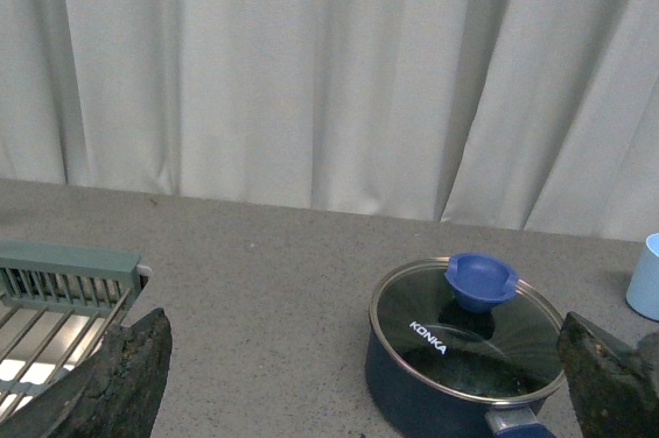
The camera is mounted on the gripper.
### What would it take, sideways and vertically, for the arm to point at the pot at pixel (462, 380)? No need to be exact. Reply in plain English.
Shift it 10 cm right and 19 cm down.

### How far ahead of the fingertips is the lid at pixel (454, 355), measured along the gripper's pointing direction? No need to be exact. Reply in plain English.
It's 19 cm.

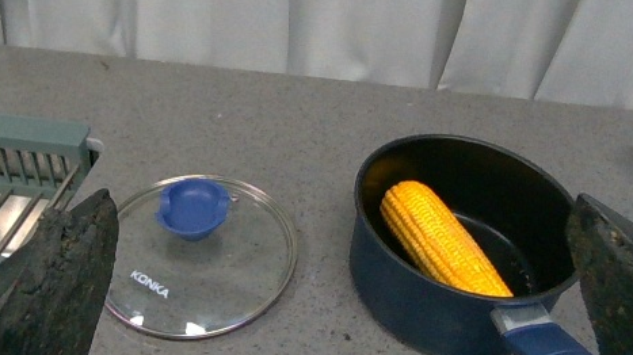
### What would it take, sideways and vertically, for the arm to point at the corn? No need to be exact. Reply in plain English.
Shift it 11 cm right and 23 cm down.

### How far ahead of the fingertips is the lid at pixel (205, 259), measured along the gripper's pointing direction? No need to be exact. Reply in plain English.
It's 25 cm.

